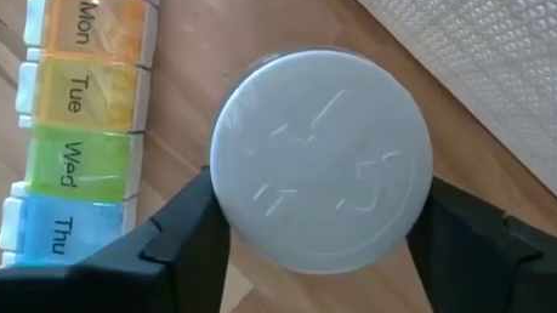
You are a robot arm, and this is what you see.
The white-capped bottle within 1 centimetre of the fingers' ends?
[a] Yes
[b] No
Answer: b
